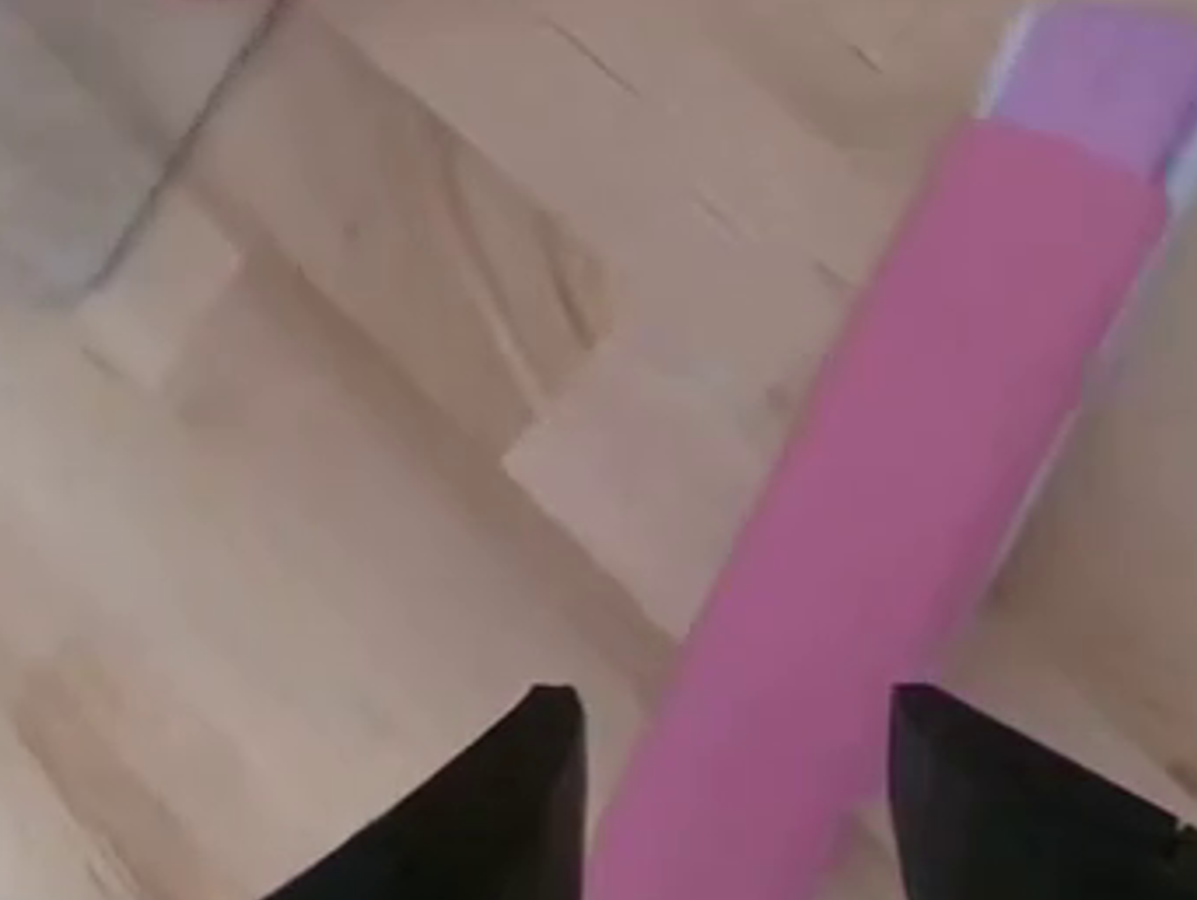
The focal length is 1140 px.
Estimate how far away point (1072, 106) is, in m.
0.16
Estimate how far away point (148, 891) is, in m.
0.27
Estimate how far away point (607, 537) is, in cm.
23.4
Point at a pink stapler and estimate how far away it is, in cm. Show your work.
Pixel: (862, 639)
Edges: (757, 502), (963, 614)
Size in pixels = √((963 - 757)² + (614 - 502)²) = 234 px
Physical size ≈ 3.2 cm
Depth = focal length × physical size / size in pixels = 1140 × 3.2 / 234 = 15.6 cm
